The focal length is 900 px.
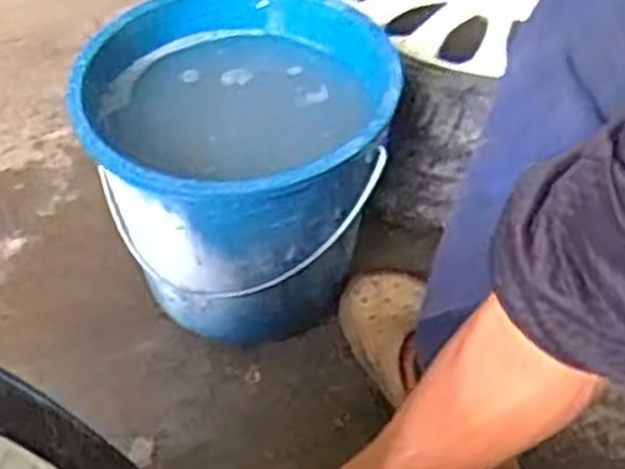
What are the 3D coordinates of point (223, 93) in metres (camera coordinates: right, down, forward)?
(-0.086, -0.136, 0.862)

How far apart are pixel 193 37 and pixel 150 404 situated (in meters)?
0.370

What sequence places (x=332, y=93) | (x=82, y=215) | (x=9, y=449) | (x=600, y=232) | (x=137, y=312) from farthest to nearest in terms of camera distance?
1. (x=82, y=215)
2. (x=137, y=312)
3. (x=332, y=93)
4. (x=9, y=449)
5. (x=600, y=232)

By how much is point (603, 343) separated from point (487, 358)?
66mm

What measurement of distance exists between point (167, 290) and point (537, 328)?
1.616ft

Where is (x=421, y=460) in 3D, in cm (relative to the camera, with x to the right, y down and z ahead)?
(6.0, 12.7, 51.5)

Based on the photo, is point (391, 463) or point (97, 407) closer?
point (391, 463)

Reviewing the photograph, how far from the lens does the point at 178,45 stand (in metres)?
0.901

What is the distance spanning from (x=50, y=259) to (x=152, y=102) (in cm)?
27.2

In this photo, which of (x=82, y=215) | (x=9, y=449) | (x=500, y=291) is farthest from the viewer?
(x=82, y=215)

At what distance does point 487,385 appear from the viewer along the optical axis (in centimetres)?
47.9

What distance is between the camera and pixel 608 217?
1.318ft

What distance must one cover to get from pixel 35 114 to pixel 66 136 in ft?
0.247

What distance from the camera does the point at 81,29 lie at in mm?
1348

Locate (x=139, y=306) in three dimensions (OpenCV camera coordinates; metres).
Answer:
(-0.187, 0.077, 0.958)

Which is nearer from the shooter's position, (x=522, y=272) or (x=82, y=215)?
(x=522, y=272)

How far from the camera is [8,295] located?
969 millimetres

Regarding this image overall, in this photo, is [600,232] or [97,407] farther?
[97,407]

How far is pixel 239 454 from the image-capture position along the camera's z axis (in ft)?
2.789

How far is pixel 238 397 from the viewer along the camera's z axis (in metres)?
0.881

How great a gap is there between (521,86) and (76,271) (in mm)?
577

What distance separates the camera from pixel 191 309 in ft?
2.872

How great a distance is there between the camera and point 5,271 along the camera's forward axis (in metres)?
0.995
